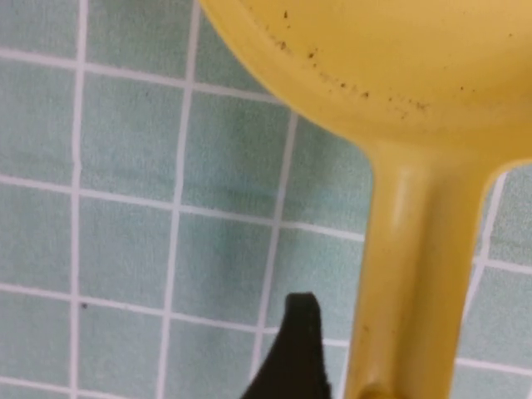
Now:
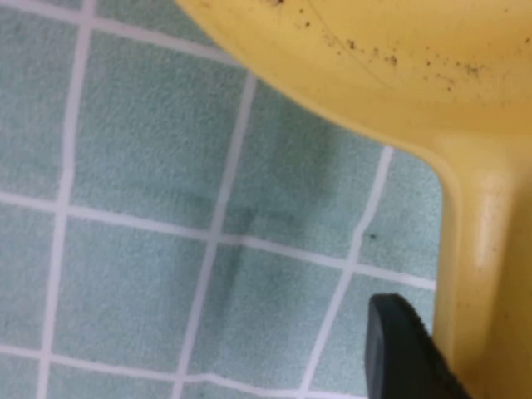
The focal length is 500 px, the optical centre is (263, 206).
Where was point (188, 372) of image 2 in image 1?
[263, 326]
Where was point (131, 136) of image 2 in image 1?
[218, 156]
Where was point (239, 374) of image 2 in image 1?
hidden
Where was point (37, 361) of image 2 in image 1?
[159, 317]
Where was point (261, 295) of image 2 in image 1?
[312, 265]
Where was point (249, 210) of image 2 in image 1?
[299, 203]
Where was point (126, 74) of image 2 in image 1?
[214, 116]
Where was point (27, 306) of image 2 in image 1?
[153, 277]
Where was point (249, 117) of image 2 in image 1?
[295, 138]
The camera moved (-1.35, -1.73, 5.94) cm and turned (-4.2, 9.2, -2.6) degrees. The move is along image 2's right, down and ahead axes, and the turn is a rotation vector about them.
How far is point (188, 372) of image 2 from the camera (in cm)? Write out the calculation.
In image 1: (263, 326)
Lens distortion: small
With the camera's turn undone = (263, 326) rotated by (4.2, -9.2, 2.6) degrees = (178, 287)
Shift in y = 287 − 372 = -85 px
Pixels from centre = 287 − 206 = 81 px
Depth = (focal length × move down − pixels from centre × move ahead) ÷ shift = (500 × (-1.73) − 81 × 5.94) ÷ (-85) = (-865 − 481.14) ÷ (-85) = -1346.14 ÷ (-85) = 15.8 cm
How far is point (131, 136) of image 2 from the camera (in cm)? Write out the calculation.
In image 1: (218, 156)
Lens distortion: small
With the camera's turn undone = (218, 156) rotated by (4.2, -9.2, 2.6) degrees = (138, 113)
Shift in y = 113 − 136 = -23 px
Pixels from centre = 113 − 206 = -93 px
Depth = (focal length × move down − pixels from centre × move ahead) ÷ shift = (500 × (-1.73) − (-93) × 5.94) ÷ (-23) = (-865 − (-552.42)) ÷ (-23) = -312.58 ÷ (-23) = 13.6 cm
